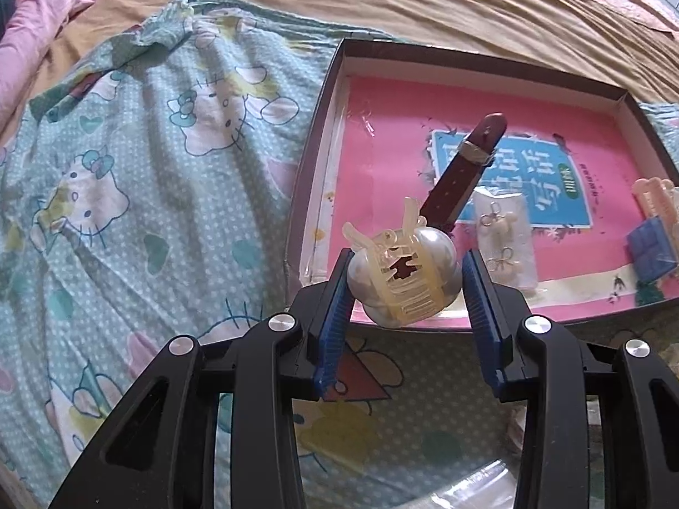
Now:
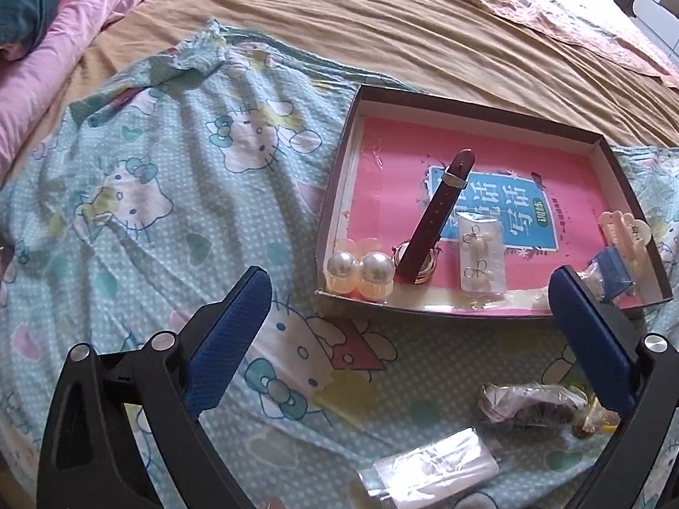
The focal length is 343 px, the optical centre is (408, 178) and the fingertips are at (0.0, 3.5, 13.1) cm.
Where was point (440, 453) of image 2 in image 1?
[462, 497]
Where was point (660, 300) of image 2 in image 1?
out of view
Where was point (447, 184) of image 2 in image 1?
[465, 158]
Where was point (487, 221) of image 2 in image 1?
[508, 196]
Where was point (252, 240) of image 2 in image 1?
[215, 239]
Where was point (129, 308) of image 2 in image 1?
[86, 331]
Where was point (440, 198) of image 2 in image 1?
[456, 174]
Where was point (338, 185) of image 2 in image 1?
[317, 160]
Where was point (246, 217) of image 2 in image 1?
[208, 210]
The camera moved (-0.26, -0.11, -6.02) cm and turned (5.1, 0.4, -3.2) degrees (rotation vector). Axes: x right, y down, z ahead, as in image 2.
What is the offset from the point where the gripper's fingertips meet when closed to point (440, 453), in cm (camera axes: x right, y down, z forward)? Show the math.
Match in image 1: (462, 497)
Lens distortion: too large to triangulate
Depth ≈ 15.5 cm
Right of the camera ≈ 1.9 cm
Down from the camera ≈ 16.5 cm
From the fingertips = (right, down, depth) − fingertips = (1.9, 16.5, 15.5) − (0.0, 3.5, 13.1) = (1.9, 13.0, 2.4) cm
If I closed now, would that point be between the fingertips? no
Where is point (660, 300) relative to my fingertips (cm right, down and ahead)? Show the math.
Match in image 1: out of view, so can't triangulate
Depth ≈ 23.8 cm
Right of the camera ≈ 23.3 cm
Down from the camera ≈ 11.3 cm
From the fingertips = (right, down, depth) − fingertips = (23.3, 11.3, 23.8) − (0.0, 3.5, 13.1) = (23.3, 7.8, 10.7) cm
If I closed now, would that point be between the fingertips? no
